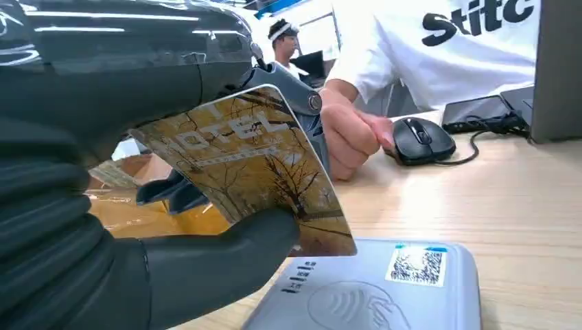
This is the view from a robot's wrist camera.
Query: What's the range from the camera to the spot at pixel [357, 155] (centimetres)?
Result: I'd say 31.9 centimetres.
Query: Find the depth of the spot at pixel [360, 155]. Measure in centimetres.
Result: Roughly 31.9 centimetres from the viewpoint.
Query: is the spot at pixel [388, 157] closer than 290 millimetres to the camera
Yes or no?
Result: No
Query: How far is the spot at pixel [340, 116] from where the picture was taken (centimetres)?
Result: About 31.0 centimetres.
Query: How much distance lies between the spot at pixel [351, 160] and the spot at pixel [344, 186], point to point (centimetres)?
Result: It's about 3.4 centimetres.
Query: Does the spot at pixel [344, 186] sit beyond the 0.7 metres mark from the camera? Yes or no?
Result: No
